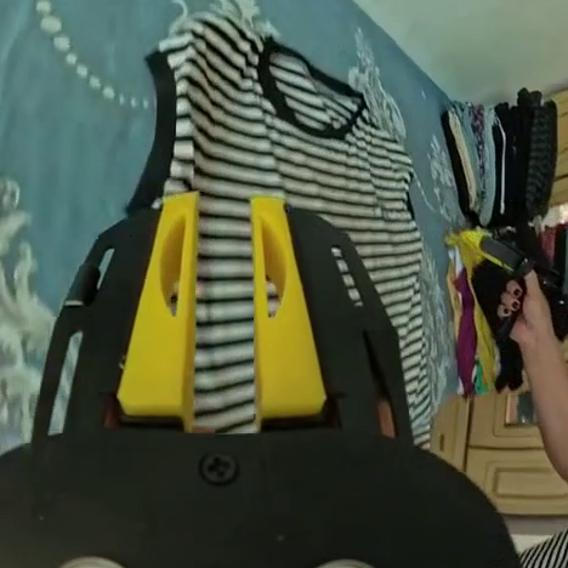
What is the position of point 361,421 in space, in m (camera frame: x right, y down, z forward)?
(0.017, 0.029, 0.069)

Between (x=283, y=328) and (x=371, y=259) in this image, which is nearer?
(x=283, y=328)

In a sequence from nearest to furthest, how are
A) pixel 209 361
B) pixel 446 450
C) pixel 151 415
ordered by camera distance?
1. pixel 151 415
2. pixel 209 361
3. pixel 446 450

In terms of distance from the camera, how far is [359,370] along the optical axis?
77mm

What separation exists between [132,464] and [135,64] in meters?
0.301

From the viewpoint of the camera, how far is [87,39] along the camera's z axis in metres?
0.198

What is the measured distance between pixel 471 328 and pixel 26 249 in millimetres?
822

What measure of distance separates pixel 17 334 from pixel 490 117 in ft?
3.876

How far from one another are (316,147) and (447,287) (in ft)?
1.659

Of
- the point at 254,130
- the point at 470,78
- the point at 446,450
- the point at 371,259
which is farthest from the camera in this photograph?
the point at 446,450

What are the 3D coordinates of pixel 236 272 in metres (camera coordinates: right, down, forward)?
(-0.042, -0.010, 0.298)

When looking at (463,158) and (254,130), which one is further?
(463,158)

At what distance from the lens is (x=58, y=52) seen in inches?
7.12

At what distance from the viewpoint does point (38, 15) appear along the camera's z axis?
16.3cm

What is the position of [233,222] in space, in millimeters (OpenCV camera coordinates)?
(-45, -55, 301)

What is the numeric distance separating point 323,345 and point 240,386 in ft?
0.738

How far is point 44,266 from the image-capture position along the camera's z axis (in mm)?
185

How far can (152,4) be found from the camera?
0.791 ft

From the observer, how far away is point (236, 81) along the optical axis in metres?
0.309

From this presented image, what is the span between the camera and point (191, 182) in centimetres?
26.4

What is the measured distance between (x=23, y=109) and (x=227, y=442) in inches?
9.76

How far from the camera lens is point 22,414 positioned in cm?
16.8

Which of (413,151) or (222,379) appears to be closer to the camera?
(222,379)
